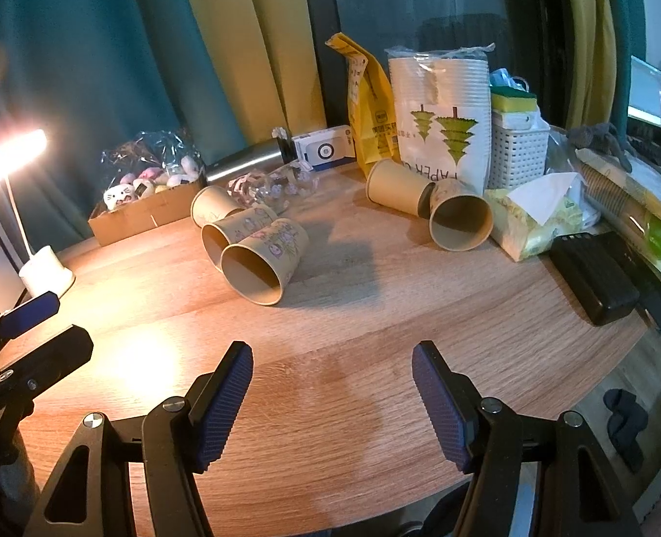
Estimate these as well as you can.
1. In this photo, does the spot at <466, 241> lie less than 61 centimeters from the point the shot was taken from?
yes
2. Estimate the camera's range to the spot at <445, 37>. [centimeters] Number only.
64.2
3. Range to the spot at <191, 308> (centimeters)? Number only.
32.3
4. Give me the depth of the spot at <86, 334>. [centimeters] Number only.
10.2
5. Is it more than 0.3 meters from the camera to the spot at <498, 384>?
no
